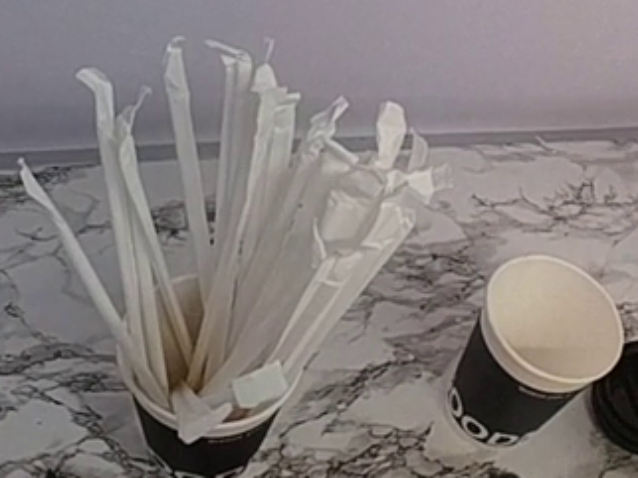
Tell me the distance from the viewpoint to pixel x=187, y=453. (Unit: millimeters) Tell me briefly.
The camera sees pixel x=187, y=453 at a depth of 315 mm.
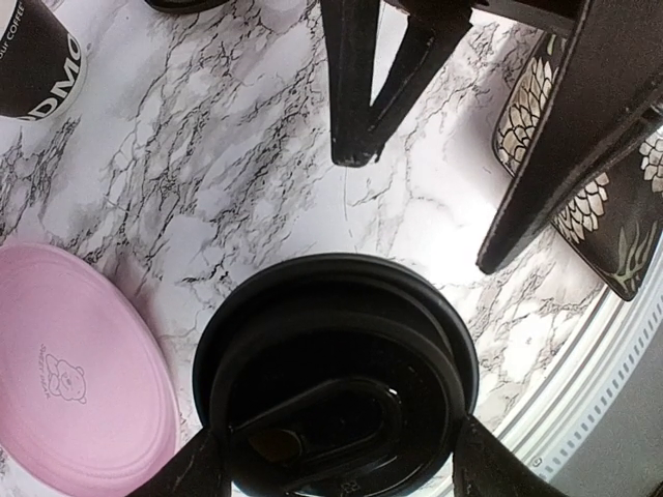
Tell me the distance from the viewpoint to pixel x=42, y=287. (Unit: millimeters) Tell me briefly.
The camera sees pixel x=42, y=287 at a depth of 178 mm.
